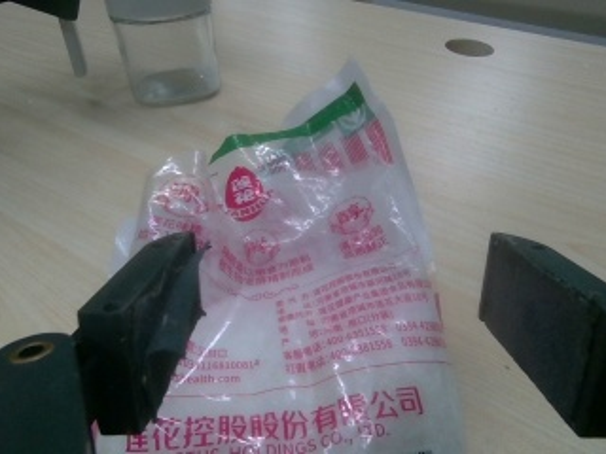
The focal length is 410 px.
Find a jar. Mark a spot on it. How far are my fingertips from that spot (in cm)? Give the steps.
Where the fingertips would meet: at (334, 258), depth ≈ 11.2 cm
Jar: at (163, 48), depth ≈ 29.9 cm
Forward = object depth - fingertip depth = 29.9 - 11.2 = 18.7 cm
Right of the fingertips ≈ -10.9 cm
Down from the fingertips ≈ -14.0 cm
Distance = √(forward² + right² + down²) = √(18.7² + (-10.9)² + (-14.0)²) = 25.8 cm
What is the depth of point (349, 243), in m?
0.168
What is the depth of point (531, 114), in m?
0.333
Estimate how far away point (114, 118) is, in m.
0.322
